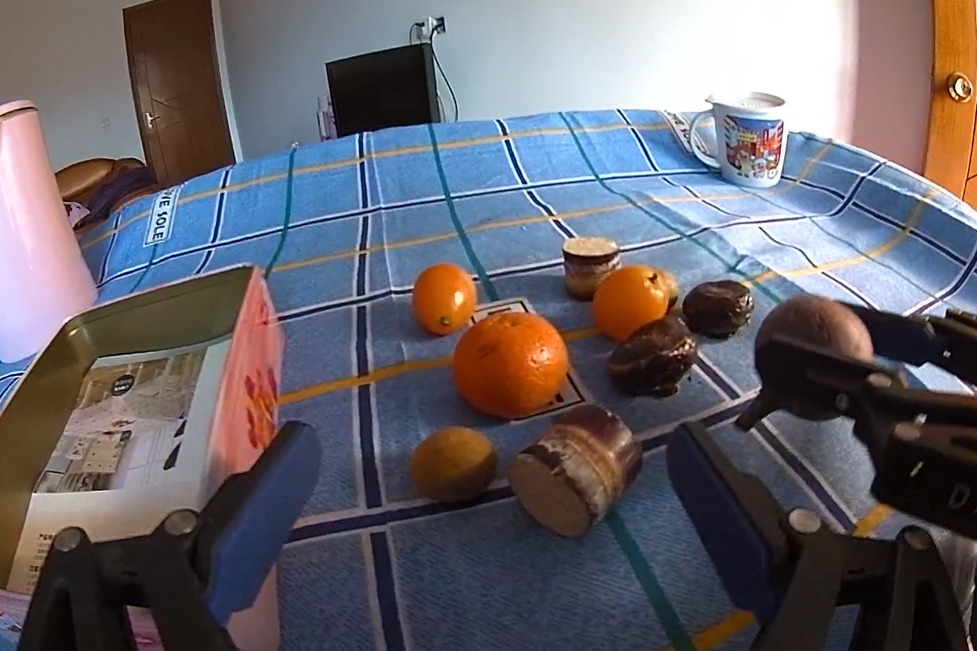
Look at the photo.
Q1. Ignore everything else; how wide is the large orange located at (x=511, y=361) in centimetres? Return JSON.
A1. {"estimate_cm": 4.5}

Q2. Range to the large orange located at (x=511, y=361) in centimetres? Return JSON.
A2. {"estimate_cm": 17.1}

Q3. Need depth of the printed mug from the camera. Use centimetres. Return JSON.
A3. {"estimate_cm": 40.2}

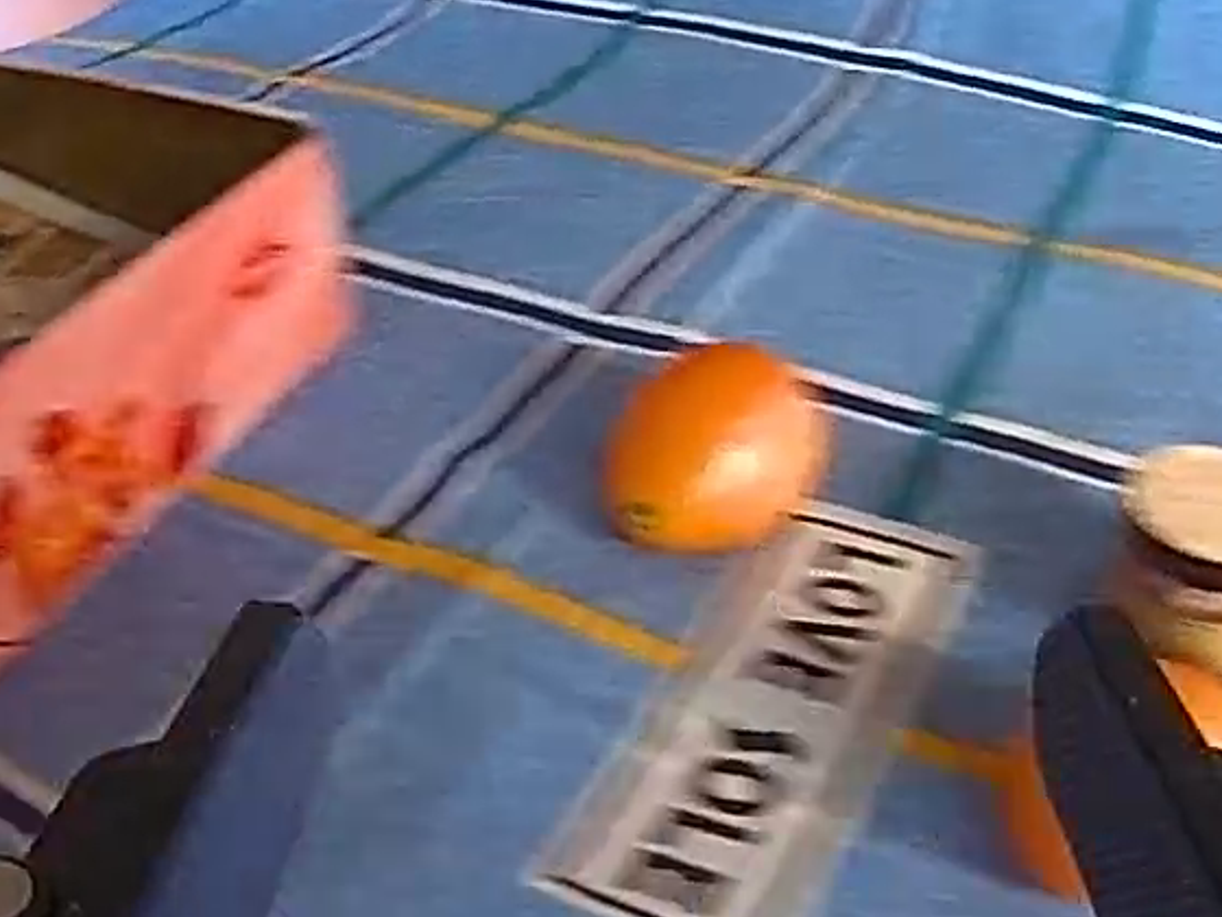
Q4. Ignore everything else; how wide is the yellowish fruit located at (x=714, y=453) in centimetres? Return JSON.
A4. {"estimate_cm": 4.1}

Q5. Range to the yellowish fruit located at (x=714, y=453) in centimetres? Return JSON.
A5. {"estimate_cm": 22.3}

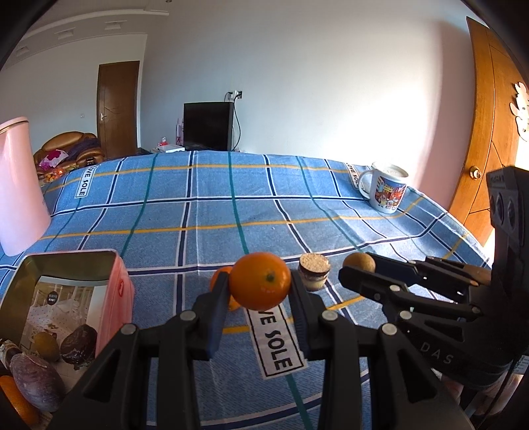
Q6. Ignore everything else; how wide is the orange located at (x=260, y=277) in centimetres? Return JSON.
A6. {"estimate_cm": 3.2}

Q7. Range to the blue checked cloth in centimetres? Return JSON.
A7. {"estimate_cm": 29.2}

